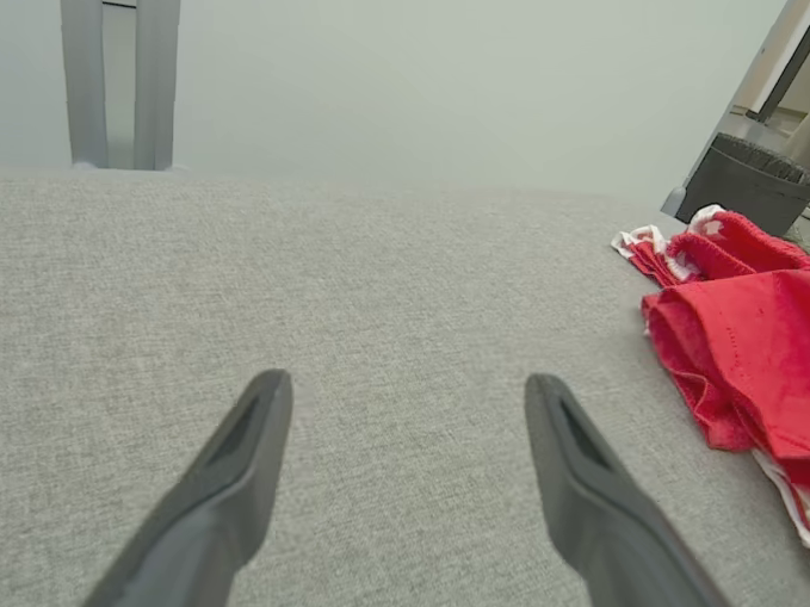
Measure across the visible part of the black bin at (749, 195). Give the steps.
True size ≈ 22.7 cm
Opposite edges: (694, 173), (799, 215)
Size in pixels = sqrt((799 - 694)^2 + (215 - 173)^2) = 113 px
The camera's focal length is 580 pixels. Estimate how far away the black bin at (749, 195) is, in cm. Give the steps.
Distance from the camera = focal length * true size / size in pixels = 580 * 22.7 / 113 = 116.5 cm
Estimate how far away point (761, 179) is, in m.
1.065
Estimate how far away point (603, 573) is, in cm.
7.2
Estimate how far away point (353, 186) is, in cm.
39.5
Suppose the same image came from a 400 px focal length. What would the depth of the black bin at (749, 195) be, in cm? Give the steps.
Distance from the camera = focal length * true size / size in pixels = 400 * 22.7 / 113 = 80.4 cm
